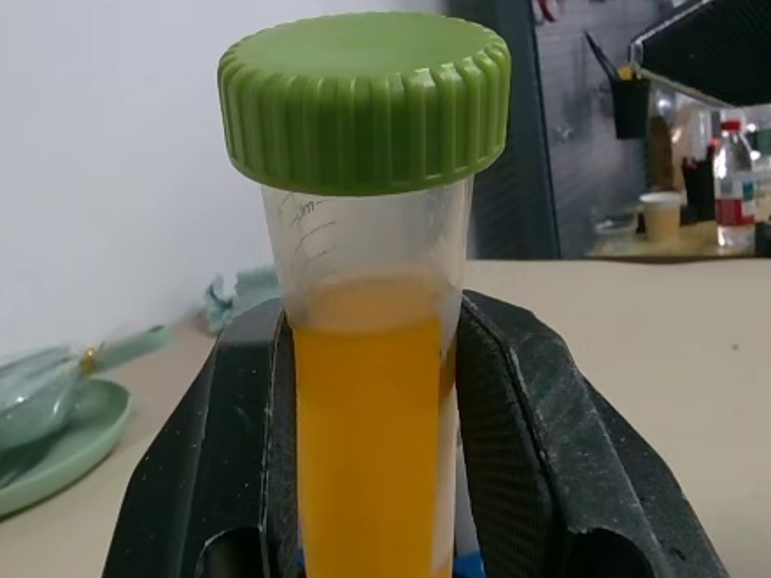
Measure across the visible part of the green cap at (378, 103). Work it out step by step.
True size ~ 3.1 cm
Edge pixels: (223, 112), (506, 96)
Size in the image = sqrt((506 - 223)**2 + (112 - 96)**2) = 283 px
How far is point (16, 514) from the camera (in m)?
0.439
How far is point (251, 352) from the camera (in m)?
0.082
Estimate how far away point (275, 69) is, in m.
0.072
